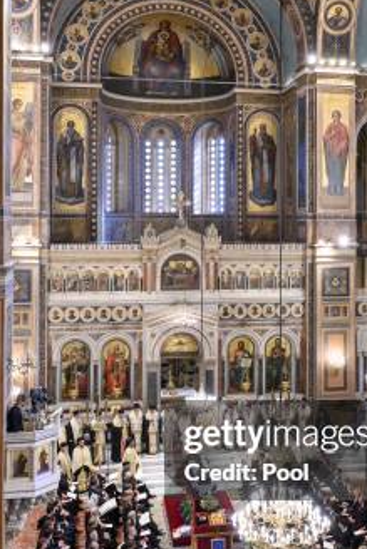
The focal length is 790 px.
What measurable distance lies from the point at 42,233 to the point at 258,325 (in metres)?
6.55

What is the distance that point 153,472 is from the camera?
19706mm

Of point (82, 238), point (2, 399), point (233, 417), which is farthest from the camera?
point (82, 238)

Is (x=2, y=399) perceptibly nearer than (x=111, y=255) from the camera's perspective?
Yes

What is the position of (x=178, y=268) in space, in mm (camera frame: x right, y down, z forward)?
(-133, -165, 22435)

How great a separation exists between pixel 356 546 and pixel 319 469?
4.40 meters

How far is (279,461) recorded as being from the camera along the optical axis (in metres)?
15.8

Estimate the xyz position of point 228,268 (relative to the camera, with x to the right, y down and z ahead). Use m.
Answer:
(1.30, -0.17, 22.53)

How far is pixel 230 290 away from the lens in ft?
73.8

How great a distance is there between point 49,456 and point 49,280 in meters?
9.12

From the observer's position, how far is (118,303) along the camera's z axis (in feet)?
72.4

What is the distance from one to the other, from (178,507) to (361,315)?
27.3ft

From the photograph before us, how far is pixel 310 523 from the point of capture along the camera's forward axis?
405 inches

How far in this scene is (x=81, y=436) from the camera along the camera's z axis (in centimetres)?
1953

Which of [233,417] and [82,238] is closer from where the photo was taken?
[233,417]

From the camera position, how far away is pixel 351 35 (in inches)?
840

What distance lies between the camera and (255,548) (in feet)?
34.5

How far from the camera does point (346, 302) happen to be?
22.2m

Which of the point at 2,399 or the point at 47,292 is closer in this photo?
the point at 2,399

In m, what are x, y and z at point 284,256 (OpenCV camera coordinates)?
(2.87, -0.50, 22.35)

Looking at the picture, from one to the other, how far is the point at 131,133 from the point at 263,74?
479cm

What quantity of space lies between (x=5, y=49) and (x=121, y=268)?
10692 mm

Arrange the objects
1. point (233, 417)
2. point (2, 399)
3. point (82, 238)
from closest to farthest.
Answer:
1. point (2, 399)
2. point (233, 417)
3. point (82, 238)
